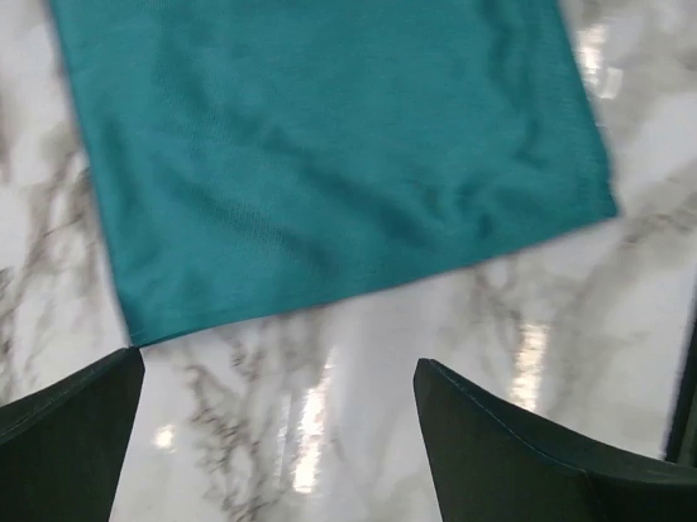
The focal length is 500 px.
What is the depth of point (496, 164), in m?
0.223
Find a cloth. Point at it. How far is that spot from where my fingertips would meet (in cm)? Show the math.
Where the fingertips would meet: pixel (274, 371), depth ≈ 14.9 cm
Cloth: pixel (308, 152), depth ≈ 24.4 cm
Forward = object depth − fingertip depth = 24.4 − 14.9 = 9.5 cm
Right of the fingertips ≈ 1.2 cm
Down from the fingertips ≈ -9.6 cm
Total distance = √(forward² + right² + down²) = √(9.5² + 1.2² + (-9.6)²) = 13.6 cm
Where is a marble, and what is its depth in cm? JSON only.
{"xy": [276, 449], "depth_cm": 25.8}
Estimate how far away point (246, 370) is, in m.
0.260
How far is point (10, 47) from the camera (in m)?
0.282
